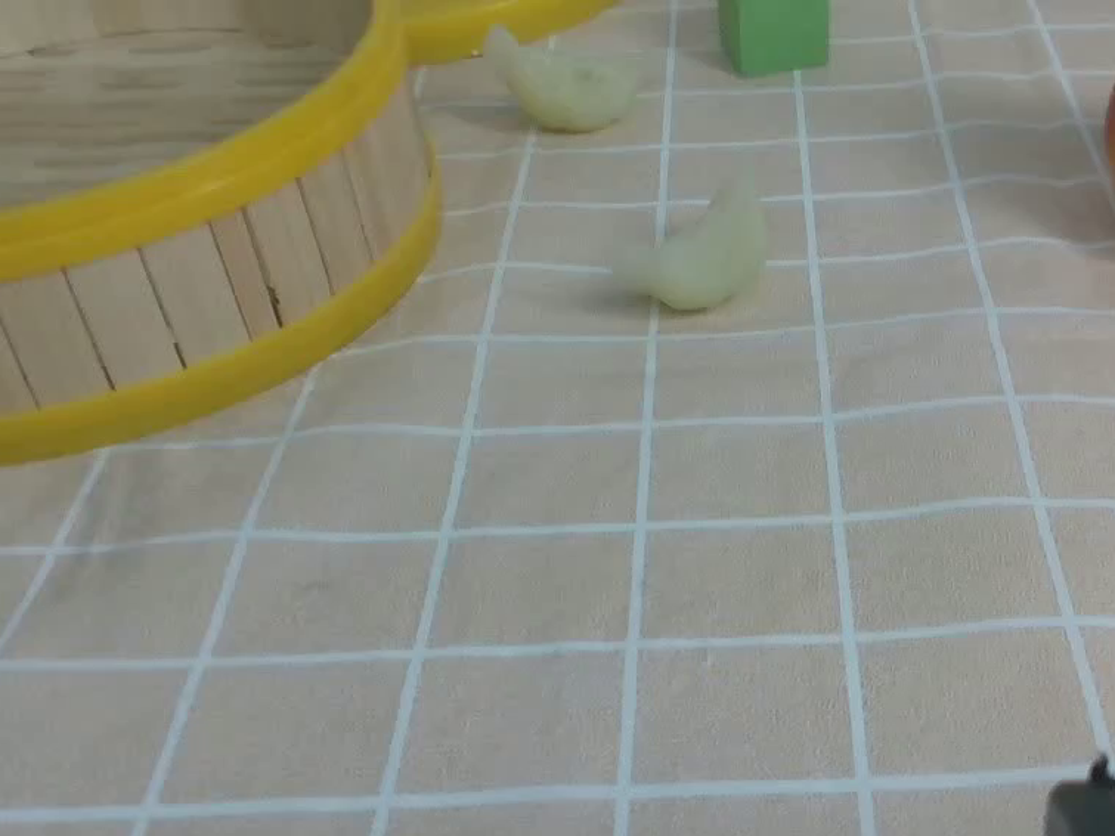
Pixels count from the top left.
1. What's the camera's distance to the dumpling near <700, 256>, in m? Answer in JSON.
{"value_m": 0.409}
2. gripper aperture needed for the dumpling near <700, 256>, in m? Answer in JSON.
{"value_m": 0.029}
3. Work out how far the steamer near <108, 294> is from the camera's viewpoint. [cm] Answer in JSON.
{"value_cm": 35.0}
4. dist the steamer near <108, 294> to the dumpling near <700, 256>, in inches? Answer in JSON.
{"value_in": 6.5}
